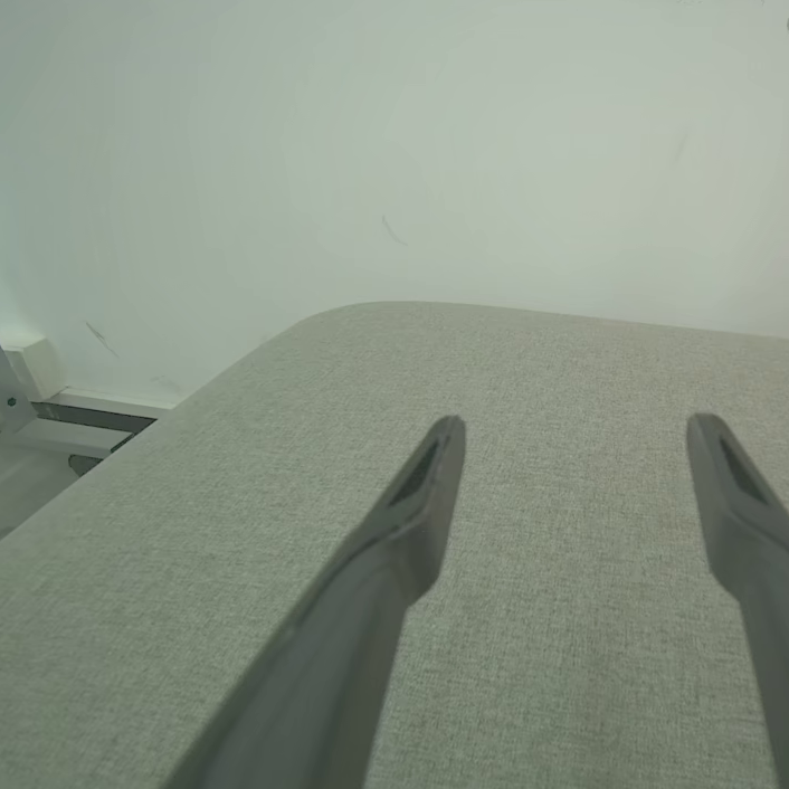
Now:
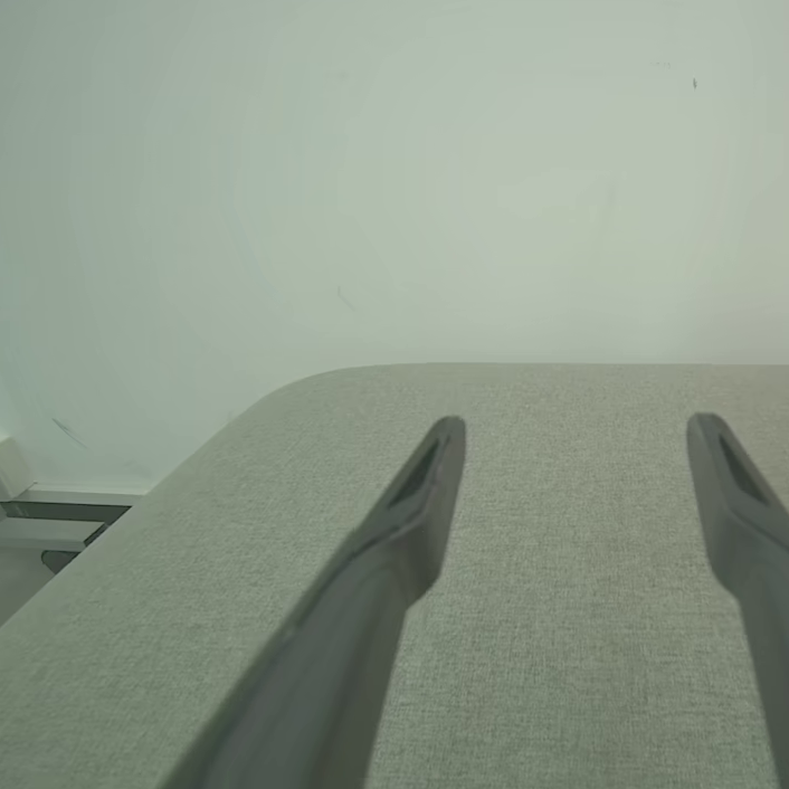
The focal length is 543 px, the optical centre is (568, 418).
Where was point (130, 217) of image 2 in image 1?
[174, 119]
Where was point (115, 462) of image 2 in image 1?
[145, 373]
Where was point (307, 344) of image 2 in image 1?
[346, 272]
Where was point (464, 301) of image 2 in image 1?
[512, 242]
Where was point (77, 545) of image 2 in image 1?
[103, 453]
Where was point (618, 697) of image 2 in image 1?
[664, 692]
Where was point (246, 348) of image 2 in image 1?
[283, 270]
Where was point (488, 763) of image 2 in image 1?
[516, 748]
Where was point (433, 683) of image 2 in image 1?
[460, 650]
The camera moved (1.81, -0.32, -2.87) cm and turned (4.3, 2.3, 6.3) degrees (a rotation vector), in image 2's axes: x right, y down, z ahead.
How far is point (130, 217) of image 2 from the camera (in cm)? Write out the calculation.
Same point in image 1: (174, 119)
Lens distortion: too large to triangulate
Depth by eye ~ 63.4 cm
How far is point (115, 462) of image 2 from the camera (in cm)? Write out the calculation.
Same point in image 1: (145, 373)
Lens distortion: too large to triangulate
Depth by eye ~ 79.2 cm
